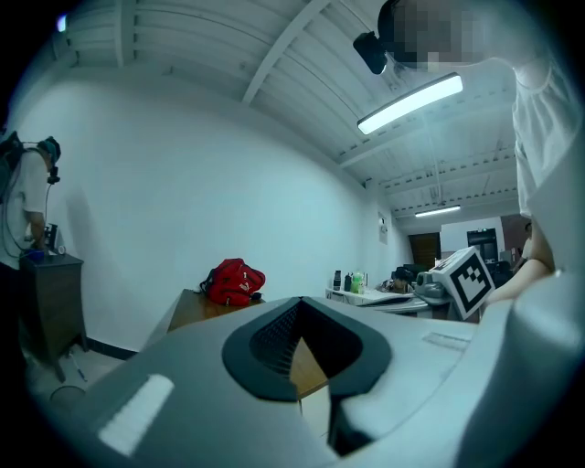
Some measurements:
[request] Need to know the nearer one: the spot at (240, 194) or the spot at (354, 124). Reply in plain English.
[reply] The spot at (240, 194) is in front.
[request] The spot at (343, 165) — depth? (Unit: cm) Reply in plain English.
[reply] 209 cm or so.
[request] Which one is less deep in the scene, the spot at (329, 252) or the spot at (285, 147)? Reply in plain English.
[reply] The closer one is the spot at (285, 147).
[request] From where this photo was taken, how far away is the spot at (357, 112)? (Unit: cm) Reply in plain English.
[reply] 130 cm or so.
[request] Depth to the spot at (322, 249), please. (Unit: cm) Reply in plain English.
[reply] About 166 cm.
